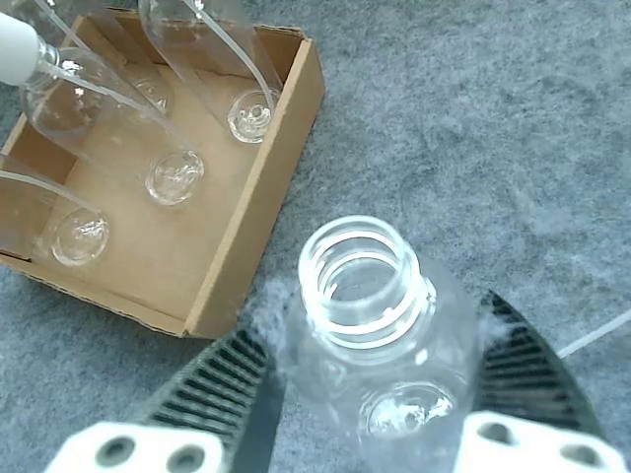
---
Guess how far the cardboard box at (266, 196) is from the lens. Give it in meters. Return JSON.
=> {"estimate_m": 0.215}
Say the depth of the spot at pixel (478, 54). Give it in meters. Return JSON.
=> {"estimate_m": 0.241}
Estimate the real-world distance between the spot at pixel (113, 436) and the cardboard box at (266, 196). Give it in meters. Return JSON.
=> {"estimate_m": 0.147}
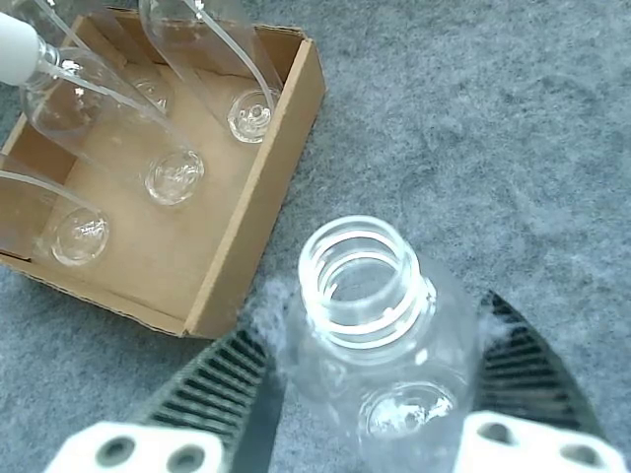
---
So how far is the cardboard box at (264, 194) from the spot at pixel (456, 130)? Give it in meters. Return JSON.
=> {"estimate_m": 0.105}
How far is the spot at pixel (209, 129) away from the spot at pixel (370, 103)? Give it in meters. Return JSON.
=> {"estimate_m": 0.096}
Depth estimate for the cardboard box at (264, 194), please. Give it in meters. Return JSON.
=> {"estimate_m": 0.212}
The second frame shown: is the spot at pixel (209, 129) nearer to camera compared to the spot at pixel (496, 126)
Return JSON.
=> {"estimate": false}
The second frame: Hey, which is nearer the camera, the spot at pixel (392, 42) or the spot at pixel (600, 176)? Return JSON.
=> {"estimate": "spot at pixel (600, 176)"}
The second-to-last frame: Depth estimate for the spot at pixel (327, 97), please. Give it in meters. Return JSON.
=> {"estimate_m": 0.256}
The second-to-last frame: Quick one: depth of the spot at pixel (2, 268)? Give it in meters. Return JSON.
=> {"estimate_m": 0.274}
